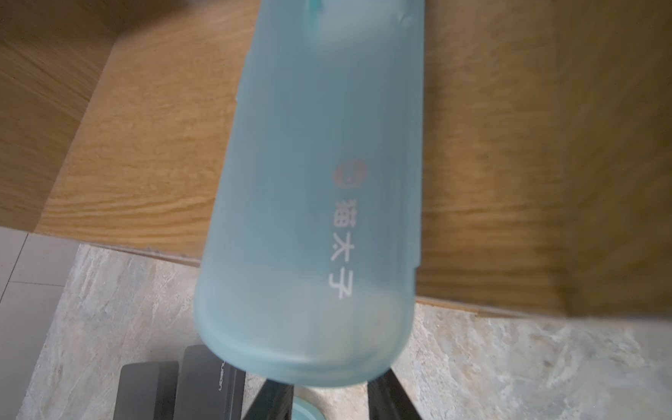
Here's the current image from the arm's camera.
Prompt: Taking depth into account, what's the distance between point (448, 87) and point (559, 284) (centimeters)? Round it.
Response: 7 cm

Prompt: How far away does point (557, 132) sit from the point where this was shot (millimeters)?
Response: 77 mm

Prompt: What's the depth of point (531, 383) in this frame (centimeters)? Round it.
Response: 19 cm

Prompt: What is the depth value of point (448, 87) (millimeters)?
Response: 96 mm

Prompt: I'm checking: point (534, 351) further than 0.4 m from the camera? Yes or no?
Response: no

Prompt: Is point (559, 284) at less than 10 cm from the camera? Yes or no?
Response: yes

